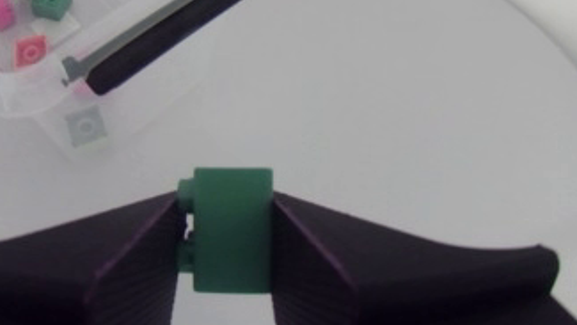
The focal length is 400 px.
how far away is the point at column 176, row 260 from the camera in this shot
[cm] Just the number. 9.6
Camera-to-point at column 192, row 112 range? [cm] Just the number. 33.5
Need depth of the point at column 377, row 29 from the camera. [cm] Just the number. 43.2
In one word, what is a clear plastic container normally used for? Storage
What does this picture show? A dark gripper holds a green toy brick above a pale surface, with a clear container and a few more small bricks at the upper left.
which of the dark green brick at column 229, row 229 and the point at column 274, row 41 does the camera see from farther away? point at column 274, row 41
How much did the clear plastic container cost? The photo can't show what the container cost.
